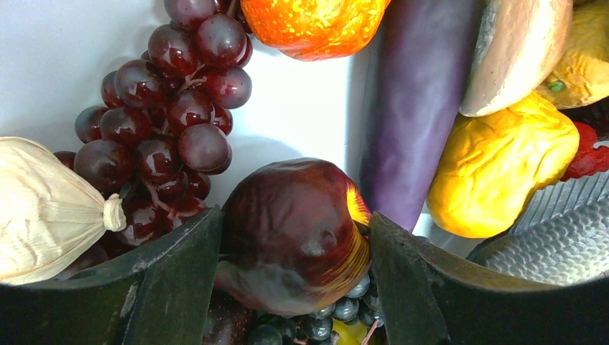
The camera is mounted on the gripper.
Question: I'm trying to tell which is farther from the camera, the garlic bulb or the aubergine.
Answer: the aubergine

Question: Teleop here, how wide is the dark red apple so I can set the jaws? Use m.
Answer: about 0.06 meters

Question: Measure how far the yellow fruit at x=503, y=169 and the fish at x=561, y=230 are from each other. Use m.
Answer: about 0.04 meters

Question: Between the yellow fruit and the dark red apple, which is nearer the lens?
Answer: the dark red apple

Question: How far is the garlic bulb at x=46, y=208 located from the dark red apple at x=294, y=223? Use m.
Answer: about 0.08 meters

